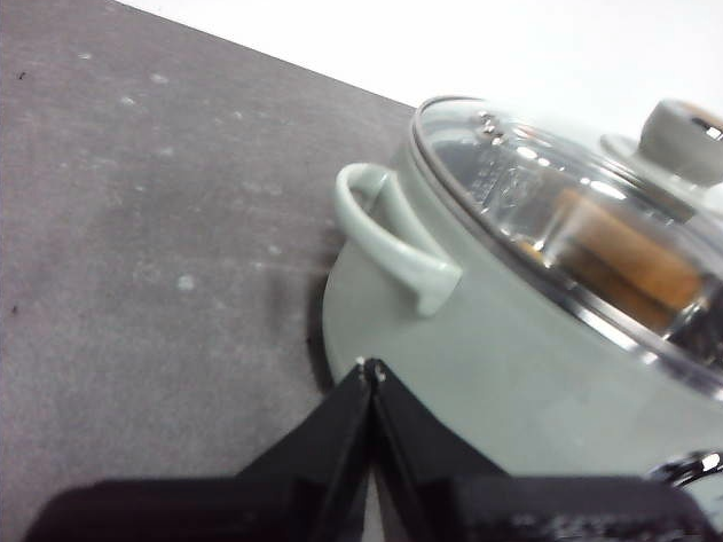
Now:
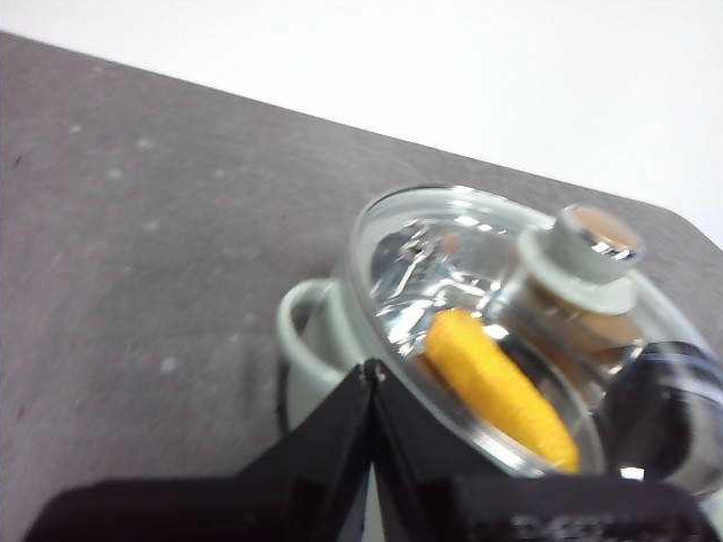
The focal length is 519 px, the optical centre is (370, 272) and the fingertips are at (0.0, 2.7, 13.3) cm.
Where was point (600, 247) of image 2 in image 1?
[713, 132]
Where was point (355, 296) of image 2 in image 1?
[423, 176]
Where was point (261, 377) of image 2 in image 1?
[290, 307]
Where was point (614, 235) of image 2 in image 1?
[721, 125]
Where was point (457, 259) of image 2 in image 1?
[513, 192]
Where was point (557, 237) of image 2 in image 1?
[658, 127]
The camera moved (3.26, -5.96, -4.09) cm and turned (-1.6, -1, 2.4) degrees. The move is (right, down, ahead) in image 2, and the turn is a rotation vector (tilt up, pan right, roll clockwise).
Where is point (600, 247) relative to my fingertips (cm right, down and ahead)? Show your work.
In image 1: (713, 132)
Lens distortion: small
With the camera's turn undone = (713, 132) rotated by (1.6, 1, -2.4) degrees = (723, 100)
Parallax in y = 100 - 247 = -147 px
Pixels from centre = 100 - 272 = -172 px
Depth = (focal length × move down - pixels from centre × move ahead) / parallax = (519 × (-5.96) - (-172) × (-4.09)) / (-147) = (-3093.24 - 703.48) / (-147) = -3796.72 / (-147) = 25.8 cm
Right of the camera = (x - centre x) × depth / focal length = (600 - 370) × 25.8 / 519 = 11.4 cm
Down from the camera = (y - centre y) × depth / focal length = (247 - 272) × 25.8 / 519 = -1.2 cm
Offset = (right, down, depth) - fingertips = (11.4, -1.2, 25.8) - (0.0, 2.7, 13.3) = (11.4, -3.9, 12.5) cm
Would the fingertips close on that exact spot? no
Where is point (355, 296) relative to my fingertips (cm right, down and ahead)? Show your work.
In image 1: (423, 176)
Lens distortion: small
With the camera's turn undone = (423, 176) rotated by (1.6, 1, -2.4) degrees = (428, 158)
Parallax in y = 158 - 296 = -138 px
Pixels from centre = 158 - 272 = -114 px
Depth = (focal length × move down - pixels from centre × move ahead) / parallax = (519 × (-5.96) - (-114) × (-4.09)) / (-138) = (-3093.24 - 466.26) / (-138) = -3559.5 / (-138) = 25.8 cm
Right of the camera = (x - centre x) × depth / focal length = (355 - 370) × 25.8 / 519 = -0.7 cm
Down from the camera = (y - centre y) × depth / focal length = (296 - 272) × 25.8 / 519 = 1.2 cm
Offset = (right, down, depth) - fingertips = (-0.7, 1.2, 25.8) - (0.0, 2.7, 13.3) = (-0.7, -1.5, 12.5) cm
Would the fingertips close on that exact spot? no
